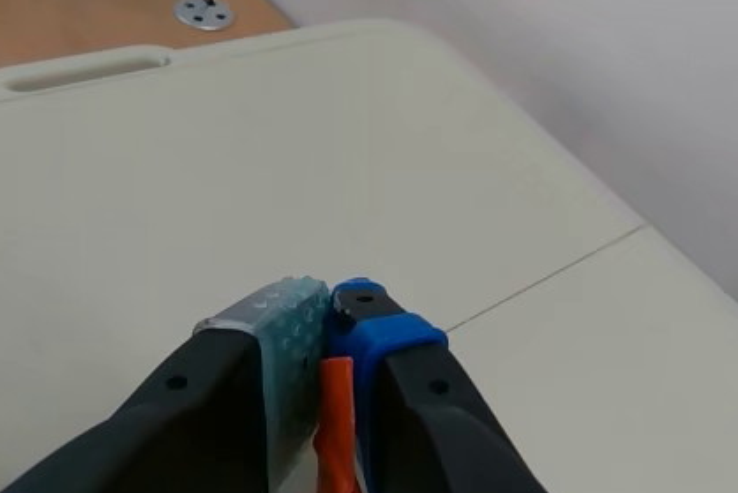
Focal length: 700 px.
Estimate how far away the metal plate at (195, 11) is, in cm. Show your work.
True size ≈ 7.4 cm
Edges: (175, 9), (234, 18)
Size in the image = sqrt((234 - 175)^2 + (18 - 9)^2) = 60 px
Distance from the camera = focal length * true size / size in the image = 700 * 7.4 / 60 = 86.3 cm
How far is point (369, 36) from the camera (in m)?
0.53
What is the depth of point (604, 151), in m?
0.64
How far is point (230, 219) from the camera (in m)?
0.38
